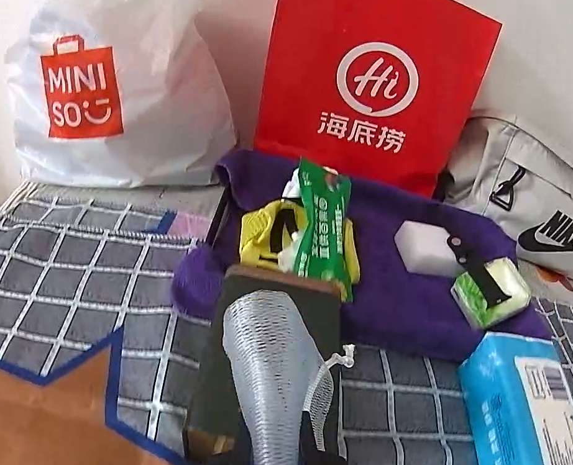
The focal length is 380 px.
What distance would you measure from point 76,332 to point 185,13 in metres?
0.272

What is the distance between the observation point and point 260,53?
1.500 ft

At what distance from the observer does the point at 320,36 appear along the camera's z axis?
351 millimetres

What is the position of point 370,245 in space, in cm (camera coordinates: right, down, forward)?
(8.6, 1.2, 39.2)

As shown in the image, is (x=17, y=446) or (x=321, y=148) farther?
(x=321, y=148)

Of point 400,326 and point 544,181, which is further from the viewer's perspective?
point 544,181

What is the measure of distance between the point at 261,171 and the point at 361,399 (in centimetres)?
26.6

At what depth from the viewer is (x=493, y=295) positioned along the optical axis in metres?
0.333

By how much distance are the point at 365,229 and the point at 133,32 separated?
30.1 centimetres

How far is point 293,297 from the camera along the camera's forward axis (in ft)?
0.783

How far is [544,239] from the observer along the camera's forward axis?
1.457 feet

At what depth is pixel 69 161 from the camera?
0.356 metres

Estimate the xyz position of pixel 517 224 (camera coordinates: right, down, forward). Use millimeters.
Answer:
(305, -28, 444)

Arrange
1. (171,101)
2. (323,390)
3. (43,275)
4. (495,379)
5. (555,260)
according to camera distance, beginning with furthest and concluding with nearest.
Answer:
(555,260), (171,101), (43,275), (495,379), (323,390)

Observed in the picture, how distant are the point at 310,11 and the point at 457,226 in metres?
0.299

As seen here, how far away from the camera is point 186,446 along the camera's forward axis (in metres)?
0.179

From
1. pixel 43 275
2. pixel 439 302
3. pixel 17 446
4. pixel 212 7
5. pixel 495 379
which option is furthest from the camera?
pixel 212 7

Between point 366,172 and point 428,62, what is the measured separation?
0.153 meters

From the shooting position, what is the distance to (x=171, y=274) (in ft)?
1.005

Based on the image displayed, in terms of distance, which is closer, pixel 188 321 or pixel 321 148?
pixel 188 321

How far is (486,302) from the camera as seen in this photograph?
0.330 m

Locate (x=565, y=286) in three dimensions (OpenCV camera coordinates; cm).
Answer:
(42.2, 5.2, 46.5)

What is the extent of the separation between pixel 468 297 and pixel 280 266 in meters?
0.188
